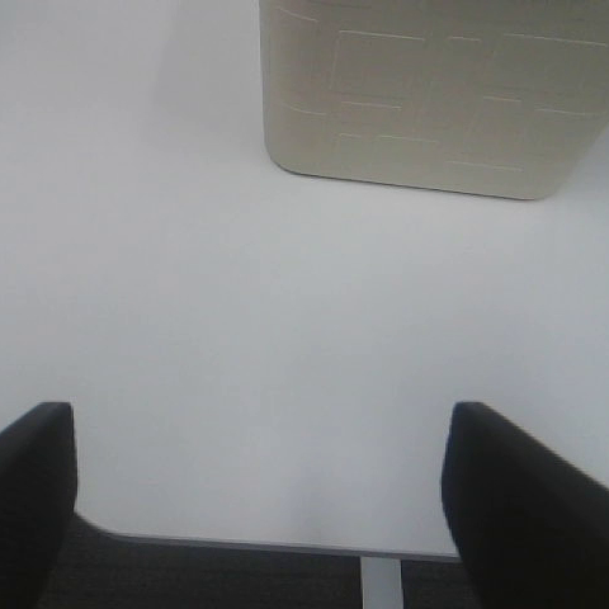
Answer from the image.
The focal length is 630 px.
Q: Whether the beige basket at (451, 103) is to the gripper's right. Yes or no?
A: Yes.
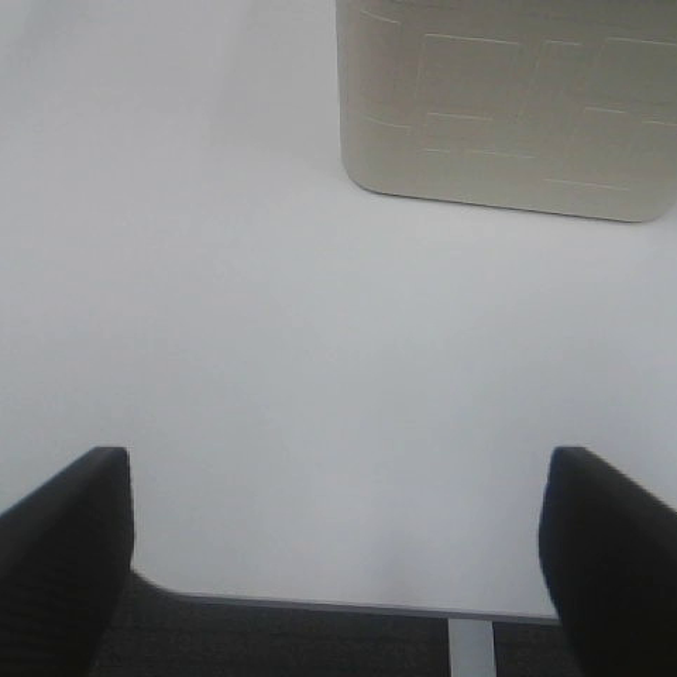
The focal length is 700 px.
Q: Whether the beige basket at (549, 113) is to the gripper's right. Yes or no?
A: Yes.
